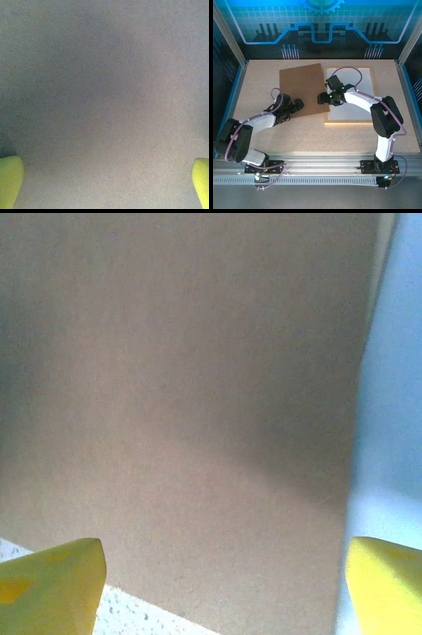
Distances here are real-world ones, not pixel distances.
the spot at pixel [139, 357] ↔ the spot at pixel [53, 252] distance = 8.3 centimetres.
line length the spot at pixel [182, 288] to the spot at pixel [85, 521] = 13.8 centimetres.
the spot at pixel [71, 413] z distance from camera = 19.3 centimetres.
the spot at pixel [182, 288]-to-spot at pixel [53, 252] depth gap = 4.0 centimetres.
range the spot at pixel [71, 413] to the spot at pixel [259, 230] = 13.3 centimetres.
